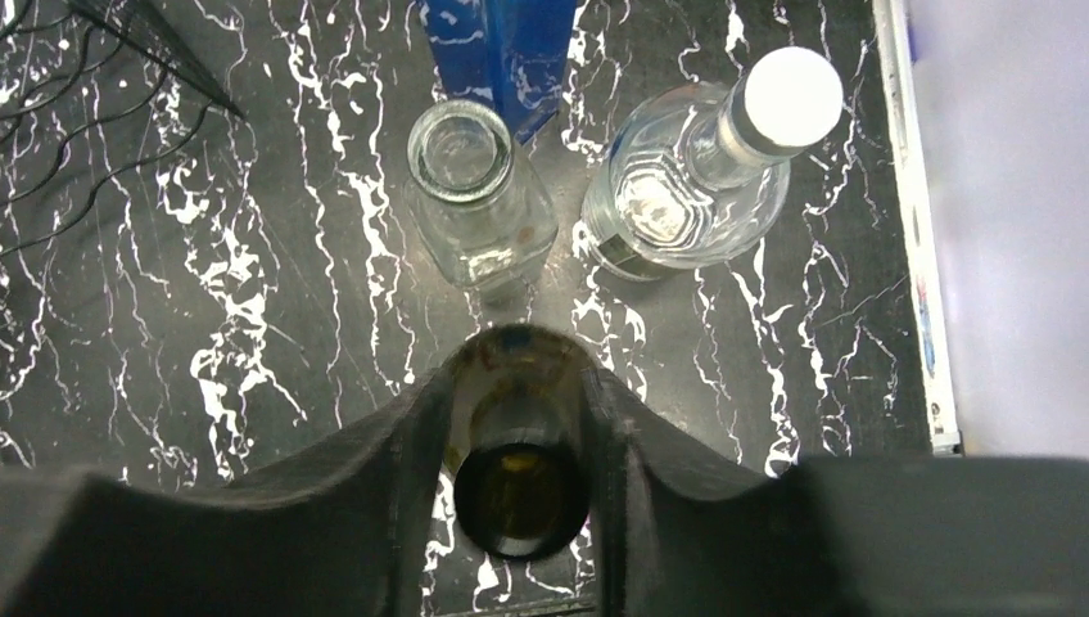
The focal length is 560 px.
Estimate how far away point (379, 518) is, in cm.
7.8
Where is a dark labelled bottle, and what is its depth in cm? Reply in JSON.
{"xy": [682, 205], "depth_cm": 25.7}
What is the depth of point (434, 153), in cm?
15.1
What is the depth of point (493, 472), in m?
0.126
